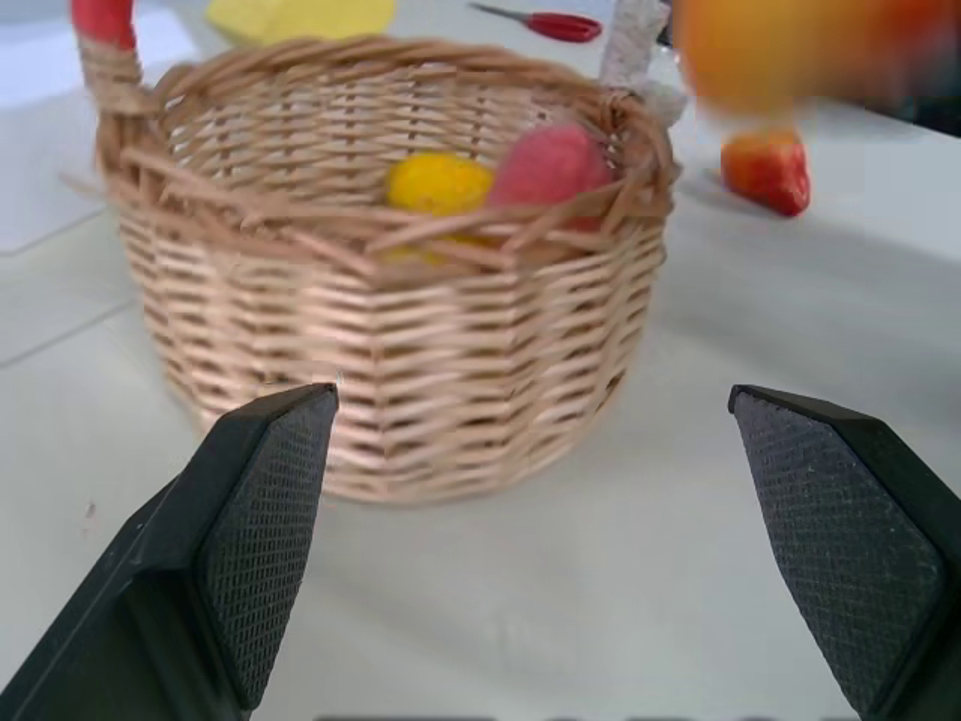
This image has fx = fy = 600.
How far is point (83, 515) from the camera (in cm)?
19.6
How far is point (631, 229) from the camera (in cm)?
17.4
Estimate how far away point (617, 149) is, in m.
0.239
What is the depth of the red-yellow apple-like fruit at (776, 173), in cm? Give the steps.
Physical size ≈ 5.6 cm
Opposite edges: (721, 173), (808, 173)
Size in pixels = 808 − 721 = 87 px
Distance from the camera = focal length × physical size ÷ size in pixels = 600 × 5.6 ÷ 87 = 38.6 cm
